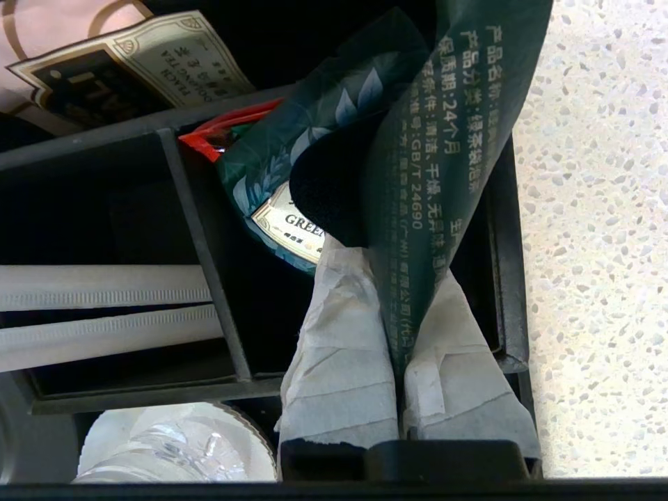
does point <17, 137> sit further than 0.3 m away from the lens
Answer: no
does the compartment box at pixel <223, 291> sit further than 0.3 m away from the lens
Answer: no
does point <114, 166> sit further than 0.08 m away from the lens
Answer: yes
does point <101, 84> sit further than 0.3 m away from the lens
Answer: no
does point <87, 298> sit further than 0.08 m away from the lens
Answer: yes
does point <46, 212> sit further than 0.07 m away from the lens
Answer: yes
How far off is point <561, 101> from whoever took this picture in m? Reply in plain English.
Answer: The distance between the lens and point <561, 101> is 0.172 m.
